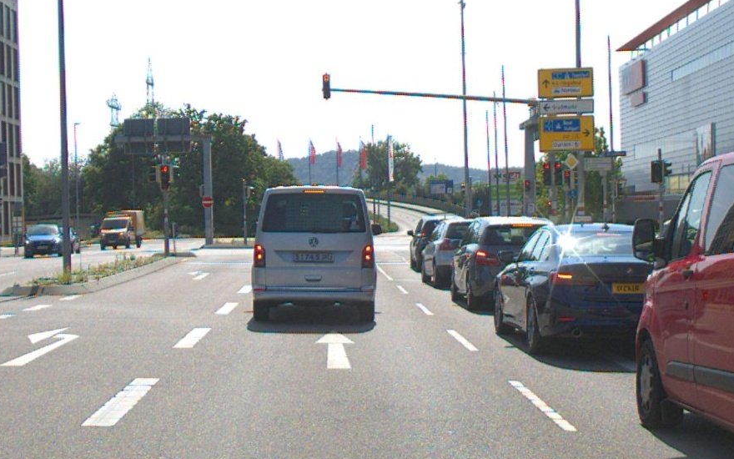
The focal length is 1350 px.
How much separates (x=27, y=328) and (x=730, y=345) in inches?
480

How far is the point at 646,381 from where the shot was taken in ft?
33.6

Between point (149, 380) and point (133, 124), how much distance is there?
63068 mm

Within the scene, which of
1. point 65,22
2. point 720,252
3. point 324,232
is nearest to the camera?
point 720,252

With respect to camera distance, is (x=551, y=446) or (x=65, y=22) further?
(x=65, y=22)

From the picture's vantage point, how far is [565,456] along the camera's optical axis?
8.78 m

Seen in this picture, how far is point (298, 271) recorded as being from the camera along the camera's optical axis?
19.5 m

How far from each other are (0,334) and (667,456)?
11.1m

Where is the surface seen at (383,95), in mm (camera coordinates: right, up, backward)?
(574, 4578, -48395)

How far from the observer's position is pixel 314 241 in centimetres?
1948

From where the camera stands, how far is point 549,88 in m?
48.4

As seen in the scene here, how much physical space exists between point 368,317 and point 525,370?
685 centimetres

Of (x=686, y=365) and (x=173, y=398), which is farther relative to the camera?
(x=173, y=398)

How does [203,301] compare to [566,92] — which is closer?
[203,301]

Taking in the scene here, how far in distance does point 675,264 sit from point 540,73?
3943 cm

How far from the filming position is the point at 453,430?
9.80m

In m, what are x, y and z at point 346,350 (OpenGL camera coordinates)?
(-0.24, -1.34, -15.65)

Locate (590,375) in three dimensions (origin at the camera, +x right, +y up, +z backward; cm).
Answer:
(218, -135, -1315)

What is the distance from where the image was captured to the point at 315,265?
63.9ft

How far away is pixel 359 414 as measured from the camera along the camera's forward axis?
10.5 meters

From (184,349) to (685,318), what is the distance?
781cm

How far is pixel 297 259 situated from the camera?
63.2 feet

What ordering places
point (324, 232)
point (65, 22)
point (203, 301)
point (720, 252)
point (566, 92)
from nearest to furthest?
point (720, 252) < point (324, 232) < point (203, 301) < point (65, 22) < point (566, 92)
